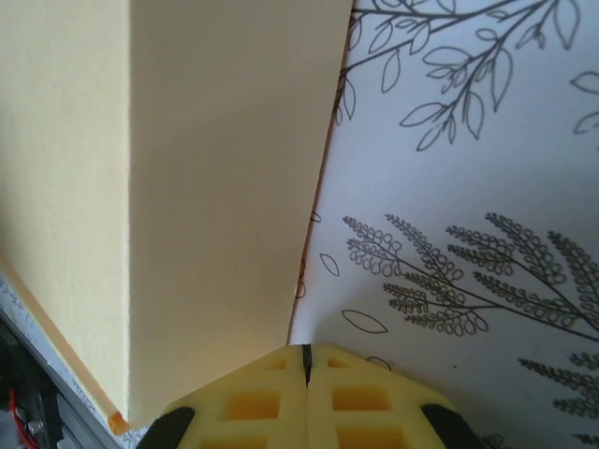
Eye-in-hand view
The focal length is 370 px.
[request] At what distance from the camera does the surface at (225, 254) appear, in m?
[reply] 0.069 m.
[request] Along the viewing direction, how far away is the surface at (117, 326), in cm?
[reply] 6.6 cm.
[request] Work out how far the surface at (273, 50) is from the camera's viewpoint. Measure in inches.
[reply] 2.3 in.
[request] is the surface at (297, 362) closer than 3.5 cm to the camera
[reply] No.
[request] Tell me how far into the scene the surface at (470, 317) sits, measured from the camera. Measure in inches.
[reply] 2.6 in.
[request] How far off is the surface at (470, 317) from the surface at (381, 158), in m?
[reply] 0.034 m.
